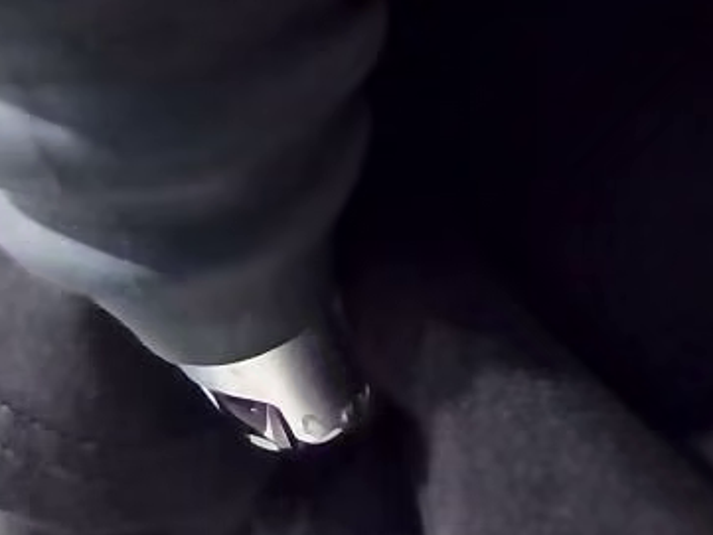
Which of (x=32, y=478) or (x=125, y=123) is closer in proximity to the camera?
(x=125, y=123)

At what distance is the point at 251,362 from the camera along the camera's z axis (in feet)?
0.219

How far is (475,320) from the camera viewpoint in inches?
2.56

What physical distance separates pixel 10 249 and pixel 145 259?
0.69 inches

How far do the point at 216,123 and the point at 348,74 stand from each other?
12mm

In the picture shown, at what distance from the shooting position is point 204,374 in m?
0.069

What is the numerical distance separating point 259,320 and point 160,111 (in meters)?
0.023

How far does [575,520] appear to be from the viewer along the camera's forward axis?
0.205 feet

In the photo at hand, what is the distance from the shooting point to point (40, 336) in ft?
0.248

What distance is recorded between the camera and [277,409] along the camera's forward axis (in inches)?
2.87

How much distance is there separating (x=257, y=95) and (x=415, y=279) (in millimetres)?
27

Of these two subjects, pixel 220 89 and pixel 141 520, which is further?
pixel 141 520

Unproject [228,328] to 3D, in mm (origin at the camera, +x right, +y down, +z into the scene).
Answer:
(-13, 6, 64)

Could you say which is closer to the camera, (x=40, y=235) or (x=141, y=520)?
(x=40, y=235)

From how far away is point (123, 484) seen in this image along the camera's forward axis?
8.2cm

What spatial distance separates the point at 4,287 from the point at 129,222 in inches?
1.07

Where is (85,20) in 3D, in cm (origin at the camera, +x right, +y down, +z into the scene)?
(-1.8, -1.7, 4.4)

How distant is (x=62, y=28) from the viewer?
1.74 inches

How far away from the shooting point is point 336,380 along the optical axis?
0.074 meters

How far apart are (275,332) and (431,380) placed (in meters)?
0.018

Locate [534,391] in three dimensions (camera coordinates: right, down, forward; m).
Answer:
(0.020, 0.014, 0.065)
